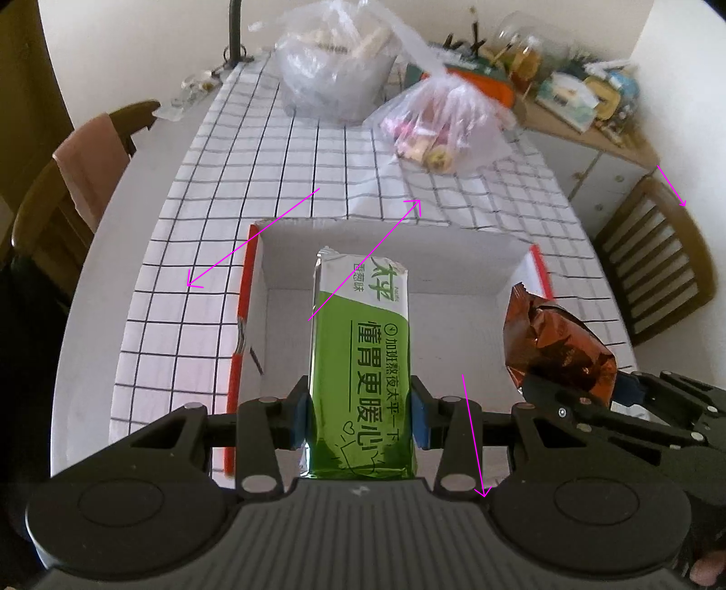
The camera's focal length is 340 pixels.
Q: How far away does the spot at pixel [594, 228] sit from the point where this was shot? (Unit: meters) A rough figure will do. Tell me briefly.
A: It's about 0.95 m away.
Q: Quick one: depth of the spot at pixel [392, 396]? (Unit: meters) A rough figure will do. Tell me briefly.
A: Maybe 0.12 m.
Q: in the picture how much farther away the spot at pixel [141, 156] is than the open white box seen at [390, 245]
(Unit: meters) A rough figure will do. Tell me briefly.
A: Looks like 0.15 m.
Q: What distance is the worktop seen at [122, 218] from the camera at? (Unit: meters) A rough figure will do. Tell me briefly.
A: It's about 0.39 m away.
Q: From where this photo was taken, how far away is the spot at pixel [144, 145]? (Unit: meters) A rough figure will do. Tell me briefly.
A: Roughly 0.47 m.
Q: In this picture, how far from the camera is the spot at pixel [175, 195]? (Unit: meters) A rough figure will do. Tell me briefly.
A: Roughly 0.41 m from the viewpoint.
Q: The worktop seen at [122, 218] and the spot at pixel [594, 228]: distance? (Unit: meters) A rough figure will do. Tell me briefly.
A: roughly 1.28 m
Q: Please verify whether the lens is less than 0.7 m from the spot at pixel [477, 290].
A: yes
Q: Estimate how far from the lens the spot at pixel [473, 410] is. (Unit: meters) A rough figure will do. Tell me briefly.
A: 0.09 m.
